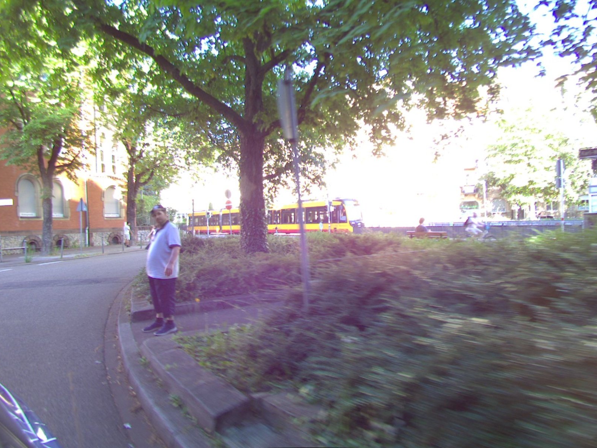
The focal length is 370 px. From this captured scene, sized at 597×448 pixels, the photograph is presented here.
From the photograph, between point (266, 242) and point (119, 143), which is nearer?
point (266, 242)

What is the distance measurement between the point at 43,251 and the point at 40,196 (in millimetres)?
5448

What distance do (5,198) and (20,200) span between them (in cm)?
126

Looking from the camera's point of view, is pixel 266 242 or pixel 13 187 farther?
pixel 13 187

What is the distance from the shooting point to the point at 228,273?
21.8 ft

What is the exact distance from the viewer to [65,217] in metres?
26.1

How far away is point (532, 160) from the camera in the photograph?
114 feet

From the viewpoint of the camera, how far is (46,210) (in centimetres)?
2460

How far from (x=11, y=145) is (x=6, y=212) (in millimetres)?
4976

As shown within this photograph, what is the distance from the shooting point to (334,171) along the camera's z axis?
2080 centimetres

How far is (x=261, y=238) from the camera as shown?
10139mm

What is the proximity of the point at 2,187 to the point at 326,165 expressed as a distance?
60.3 feet

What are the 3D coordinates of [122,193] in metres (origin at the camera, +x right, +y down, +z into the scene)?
(-14.02, -2.39, 30.39)

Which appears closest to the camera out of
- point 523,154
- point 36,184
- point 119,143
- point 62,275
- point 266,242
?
point 266,242

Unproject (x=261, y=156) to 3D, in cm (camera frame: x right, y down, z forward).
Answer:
(-101, -179, 1029)

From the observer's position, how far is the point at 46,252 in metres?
20.7

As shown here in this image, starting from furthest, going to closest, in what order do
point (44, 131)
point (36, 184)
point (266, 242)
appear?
point (36, 184) > point (44, 131) > point (266, 242)

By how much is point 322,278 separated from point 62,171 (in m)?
20.3

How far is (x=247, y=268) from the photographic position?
22.9 ft

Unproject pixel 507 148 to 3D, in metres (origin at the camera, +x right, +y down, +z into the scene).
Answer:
(20.66, -7.20, 35.87)

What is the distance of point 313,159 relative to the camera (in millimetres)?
17155

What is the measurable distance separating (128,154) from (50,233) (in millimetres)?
7335

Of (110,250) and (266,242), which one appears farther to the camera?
(110,250)
